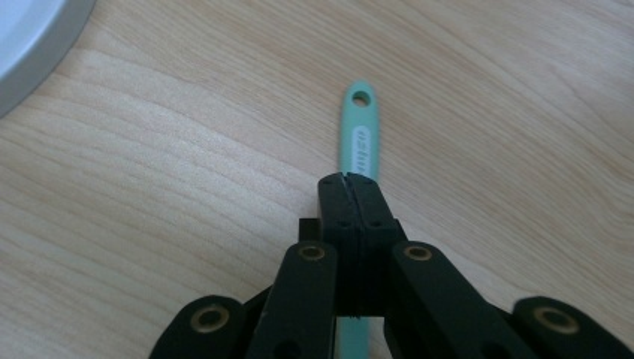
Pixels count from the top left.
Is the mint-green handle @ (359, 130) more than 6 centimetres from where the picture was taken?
yes
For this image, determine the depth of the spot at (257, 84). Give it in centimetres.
13.5 centimetres
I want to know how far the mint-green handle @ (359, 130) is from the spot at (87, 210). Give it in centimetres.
10.5 centimetres
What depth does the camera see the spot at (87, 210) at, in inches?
4.6 inches
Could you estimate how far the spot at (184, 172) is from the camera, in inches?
4.9 inches
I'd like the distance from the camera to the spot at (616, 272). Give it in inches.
5.1 inches
